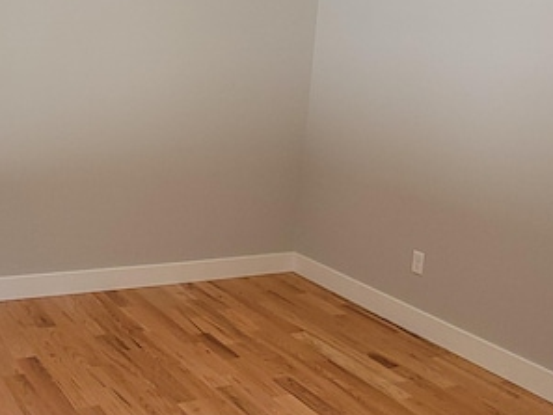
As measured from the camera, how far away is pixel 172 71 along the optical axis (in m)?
3.95

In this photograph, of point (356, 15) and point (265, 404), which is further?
point (356, 15)

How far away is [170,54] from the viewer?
392 centimetres

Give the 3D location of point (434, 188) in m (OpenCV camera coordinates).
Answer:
(0.75, -0.09, 3.70)

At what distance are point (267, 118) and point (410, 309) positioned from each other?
4.40 ft

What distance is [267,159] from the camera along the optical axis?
14.4 ft

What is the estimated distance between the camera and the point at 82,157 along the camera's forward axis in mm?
3771

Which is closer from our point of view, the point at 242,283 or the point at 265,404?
the point at 265,404

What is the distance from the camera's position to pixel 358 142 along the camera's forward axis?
163 inches

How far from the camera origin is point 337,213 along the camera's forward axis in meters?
4.32

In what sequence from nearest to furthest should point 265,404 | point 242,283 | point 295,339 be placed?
1. point 265,404
2. point 295,339
3. point 242,283

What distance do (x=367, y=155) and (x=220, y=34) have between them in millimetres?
1028

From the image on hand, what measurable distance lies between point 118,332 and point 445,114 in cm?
185

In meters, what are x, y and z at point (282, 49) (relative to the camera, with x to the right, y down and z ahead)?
(0.02, -0.90, 4.29)

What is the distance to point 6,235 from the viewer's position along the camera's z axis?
11.9 feet

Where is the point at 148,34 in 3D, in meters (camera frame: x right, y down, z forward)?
(-0.67, -0.90, 3.83)

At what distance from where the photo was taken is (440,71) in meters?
3.64

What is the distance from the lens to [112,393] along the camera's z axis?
2.85 m

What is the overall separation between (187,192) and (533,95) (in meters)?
1.85

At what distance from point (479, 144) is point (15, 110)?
2170mm

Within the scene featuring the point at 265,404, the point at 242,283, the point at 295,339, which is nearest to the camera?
the point at 265,404

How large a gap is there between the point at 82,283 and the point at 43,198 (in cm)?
53
